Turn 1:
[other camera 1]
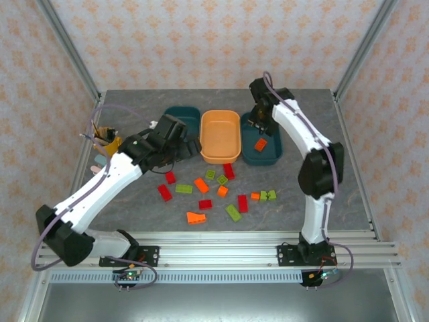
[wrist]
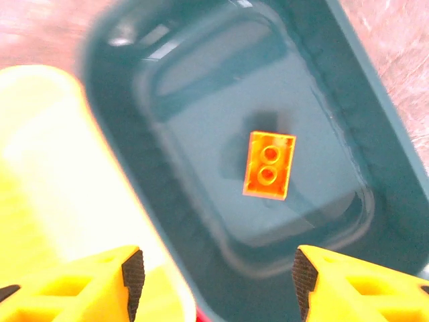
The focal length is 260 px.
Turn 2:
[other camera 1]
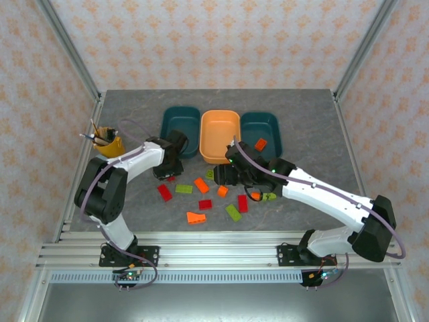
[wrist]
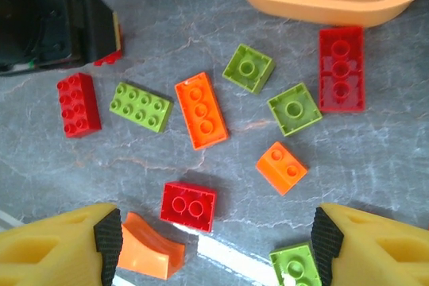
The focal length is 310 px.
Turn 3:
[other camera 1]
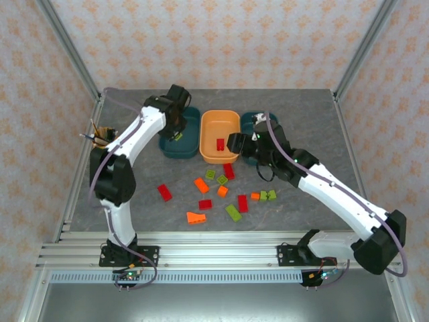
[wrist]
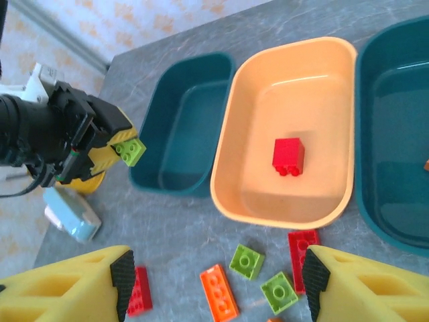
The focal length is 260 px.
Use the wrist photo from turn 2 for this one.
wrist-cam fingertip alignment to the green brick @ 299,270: Right: 6.4 centimeters; down: 14.8 centimeters
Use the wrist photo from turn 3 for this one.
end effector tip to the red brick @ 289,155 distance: 25.4 centimeters
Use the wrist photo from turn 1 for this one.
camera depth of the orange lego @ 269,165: 20.1 centimeters
